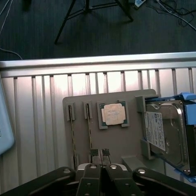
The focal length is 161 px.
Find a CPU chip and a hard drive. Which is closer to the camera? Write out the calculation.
CPU chip: pixel (112, 114), depth ≈ 33.7 cm
Hard drive: pixel (163, 132), depth ≈ 25.6 cm
Comparison: 25.6 < 33.7
Answer: hard drive
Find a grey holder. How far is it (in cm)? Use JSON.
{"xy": [122, 139], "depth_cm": 34.8}
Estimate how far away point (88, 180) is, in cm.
8.7
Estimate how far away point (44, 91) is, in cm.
35.7
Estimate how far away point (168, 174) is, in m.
0.36
